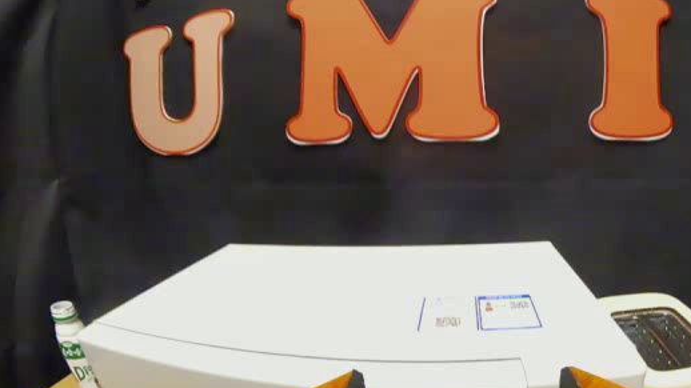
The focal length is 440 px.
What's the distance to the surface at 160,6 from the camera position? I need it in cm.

75.6

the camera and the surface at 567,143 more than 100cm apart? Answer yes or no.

no

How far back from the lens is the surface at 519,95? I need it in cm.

60.3

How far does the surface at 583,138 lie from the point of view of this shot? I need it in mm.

590

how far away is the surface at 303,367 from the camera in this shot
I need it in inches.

8.9

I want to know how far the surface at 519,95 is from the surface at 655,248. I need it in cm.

37.7

